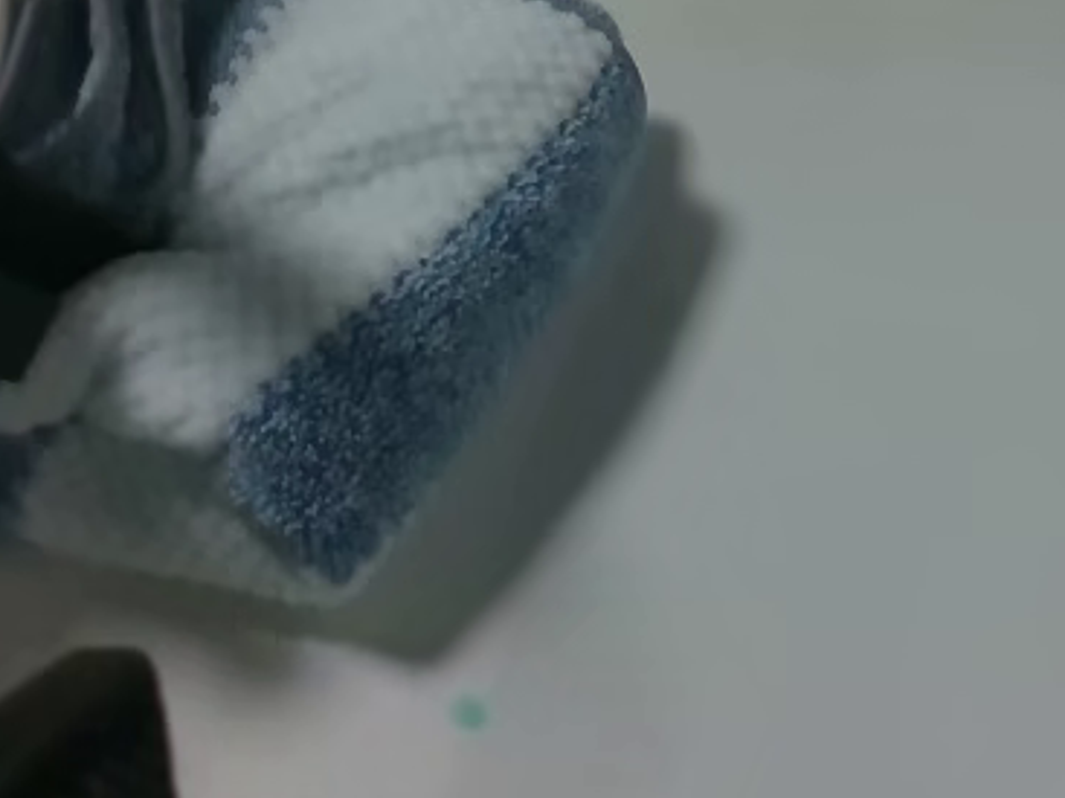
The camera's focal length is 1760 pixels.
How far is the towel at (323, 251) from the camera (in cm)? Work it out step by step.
Physical span ≈ 12.5 cm
Opposite edges: (11, 151), (541, 322)
Span in pixels = √((541 − 11)² + (322 − 151)²) = 557 px
Distance from the camera = focal length × physical span / span in pixels = 1760 × 12.5 / 557 = 39.5 cm
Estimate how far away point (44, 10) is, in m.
0.432
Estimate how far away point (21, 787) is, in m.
0.090
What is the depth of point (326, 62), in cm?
44.6
